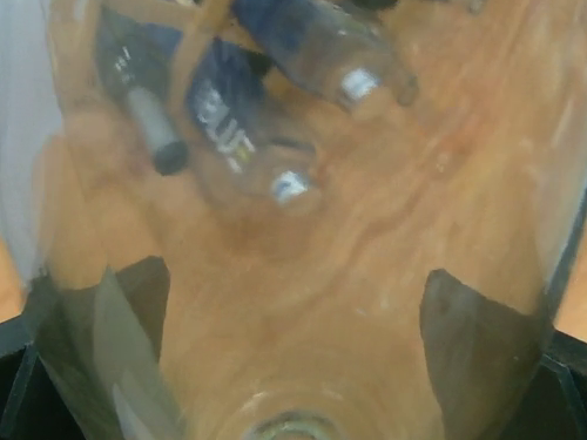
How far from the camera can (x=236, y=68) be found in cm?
28.7

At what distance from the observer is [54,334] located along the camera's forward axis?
0.090 meters

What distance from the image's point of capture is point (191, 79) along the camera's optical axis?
0.929ft

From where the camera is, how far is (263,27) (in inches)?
11.25

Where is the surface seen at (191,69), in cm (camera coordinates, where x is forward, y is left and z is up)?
(28.3, 5.7, 8.4)

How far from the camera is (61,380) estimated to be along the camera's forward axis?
0.086 metres

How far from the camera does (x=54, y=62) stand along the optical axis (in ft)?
0.916

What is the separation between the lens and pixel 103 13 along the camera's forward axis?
0.902 ft

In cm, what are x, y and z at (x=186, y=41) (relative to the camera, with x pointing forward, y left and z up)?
(28.2, 6.0, 10.0)

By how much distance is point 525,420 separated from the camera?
8.5cm

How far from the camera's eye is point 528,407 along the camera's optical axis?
84 mm

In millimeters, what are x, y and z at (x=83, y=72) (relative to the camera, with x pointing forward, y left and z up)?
(277, 115, 81)
